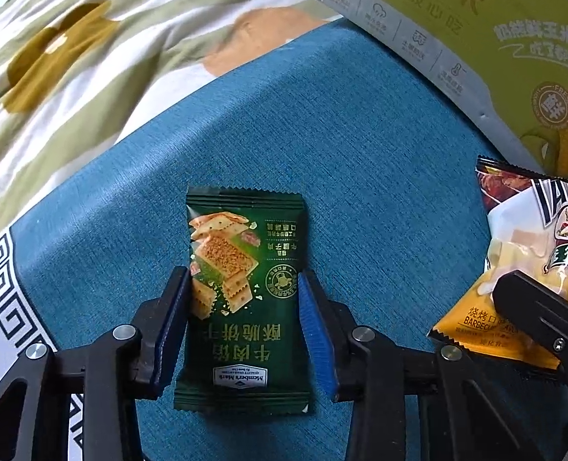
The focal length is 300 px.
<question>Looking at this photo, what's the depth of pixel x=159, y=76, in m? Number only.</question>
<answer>0.361</answer>
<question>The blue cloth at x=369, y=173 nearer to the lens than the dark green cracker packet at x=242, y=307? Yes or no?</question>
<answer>no</answer>
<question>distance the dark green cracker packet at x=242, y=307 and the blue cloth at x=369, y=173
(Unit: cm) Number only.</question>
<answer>9.6</answer>
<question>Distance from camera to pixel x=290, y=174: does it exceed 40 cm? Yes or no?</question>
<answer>no</answer>
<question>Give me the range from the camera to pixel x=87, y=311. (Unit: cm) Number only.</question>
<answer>11.5</answer>
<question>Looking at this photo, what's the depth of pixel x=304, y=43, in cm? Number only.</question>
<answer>19.0</answer>
